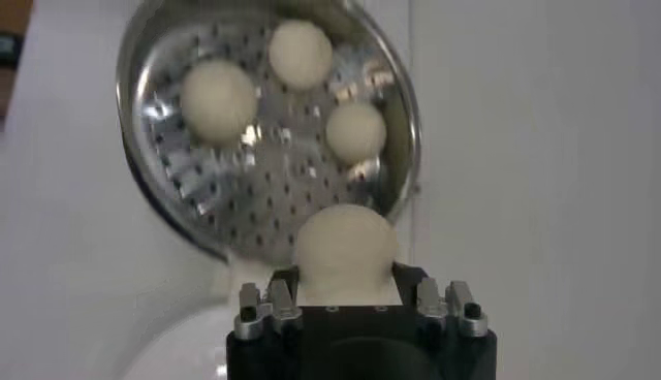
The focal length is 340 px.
The picture puts the spot at [410, 166] at a depth of 14.7 in.
Of the pair the spot at [480, 123] and the spot at [283, 22], the one farther out is the spot at [480, 123].
By my estimate, the spot at [71, 135] is 16.5 in from the camera.
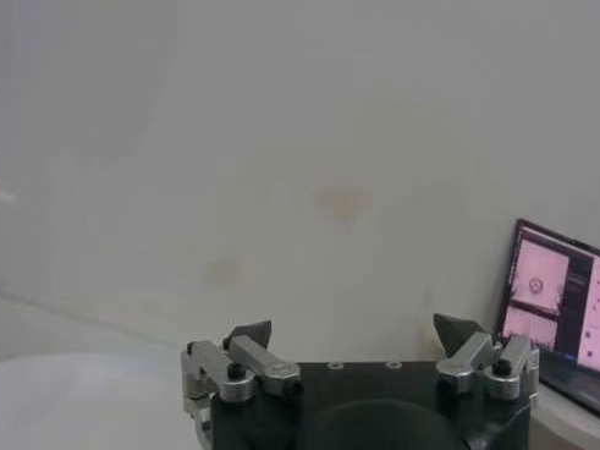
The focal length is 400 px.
The picture puts the spot at [300, 268] at a depth of 27.8 in.
By my estimate, the spot at [429, 109] is 28.7 in from the camera.
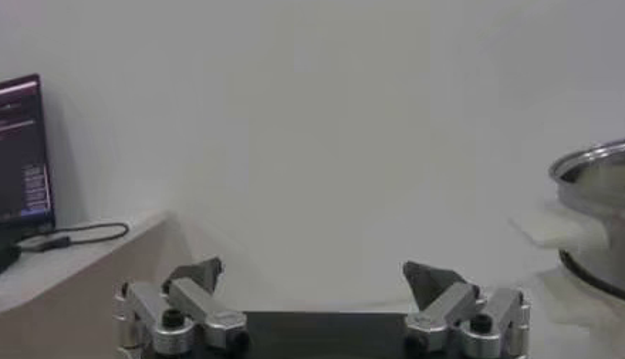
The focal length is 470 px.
The picture puts the spot at [286, 138] at a depth of 28.2 in.
By my estimate, the spot at [575, 10] is 24.7 in from the camera.
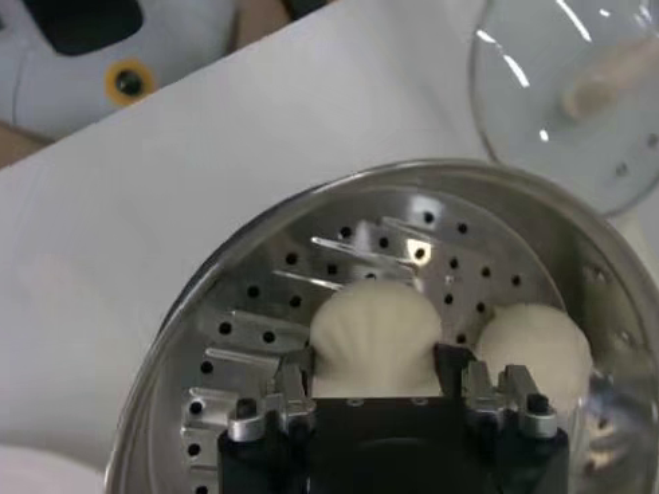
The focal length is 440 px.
The picture puts the spot at [67, 266] at a depth of 14.3 in.
By my estimate, the spot at [506, 270] is 11.3 in from the camera.
